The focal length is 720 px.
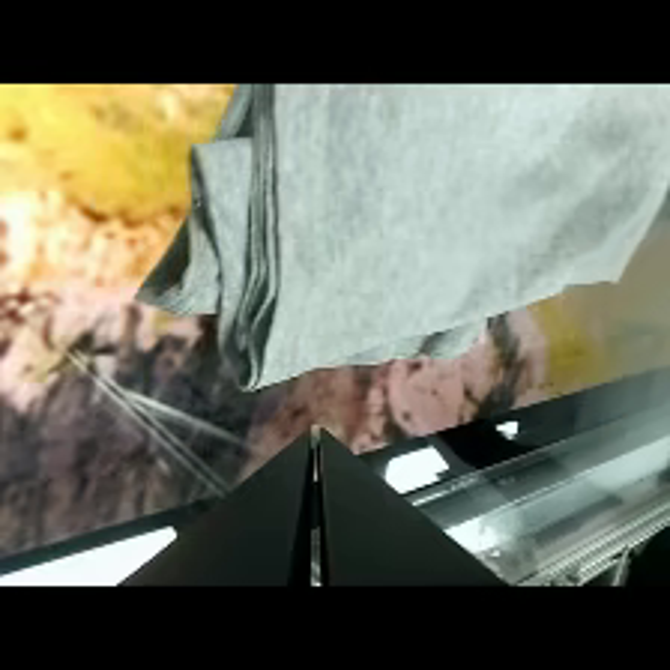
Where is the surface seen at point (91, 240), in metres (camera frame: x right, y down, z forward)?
(-0.082, -0.039, 0.265)

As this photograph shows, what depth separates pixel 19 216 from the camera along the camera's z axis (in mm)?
246

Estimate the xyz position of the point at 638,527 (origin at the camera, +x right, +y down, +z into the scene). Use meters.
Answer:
(0.320, 0.178, 0.704)

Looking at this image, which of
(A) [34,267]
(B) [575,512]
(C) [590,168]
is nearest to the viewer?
(A) [34,267]

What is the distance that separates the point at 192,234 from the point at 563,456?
403 millimetres

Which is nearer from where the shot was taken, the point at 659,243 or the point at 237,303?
the point at 237,303

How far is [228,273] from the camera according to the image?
299mm

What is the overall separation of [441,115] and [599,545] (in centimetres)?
49.4

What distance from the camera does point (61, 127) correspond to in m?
0.24

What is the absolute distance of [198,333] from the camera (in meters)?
0.31

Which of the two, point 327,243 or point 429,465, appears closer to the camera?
point 327,243

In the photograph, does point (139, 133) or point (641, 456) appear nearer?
point (139, 133)

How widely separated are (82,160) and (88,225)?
2.4cm

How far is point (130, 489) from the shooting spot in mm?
319

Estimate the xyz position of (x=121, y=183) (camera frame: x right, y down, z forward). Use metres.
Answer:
(-0.070, -0.060, 0.264)

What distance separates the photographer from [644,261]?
54.1 cm

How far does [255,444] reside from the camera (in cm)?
35.8

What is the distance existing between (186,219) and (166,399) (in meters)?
0.08

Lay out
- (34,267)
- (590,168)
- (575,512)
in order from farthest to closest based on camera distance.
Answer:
(575,512), (590,168), (34,267)

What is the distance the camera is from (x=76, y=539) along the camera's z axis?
312 mm

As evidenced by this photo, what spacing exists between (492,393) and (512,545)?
15.7 centimetres

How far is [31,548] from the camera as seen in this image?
0.30 m

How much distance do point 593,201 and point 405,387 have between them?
16.2cm
